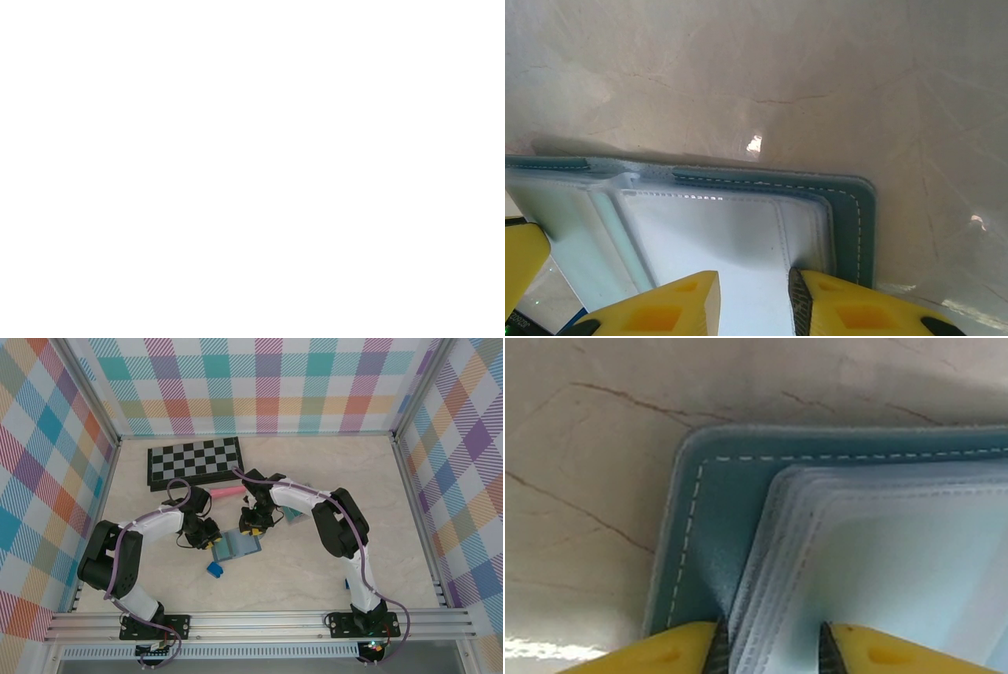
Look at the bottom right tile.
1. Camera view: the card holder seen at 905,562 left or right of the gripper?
right
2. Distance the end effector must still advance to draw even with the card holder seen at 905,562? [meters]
0.007 meters
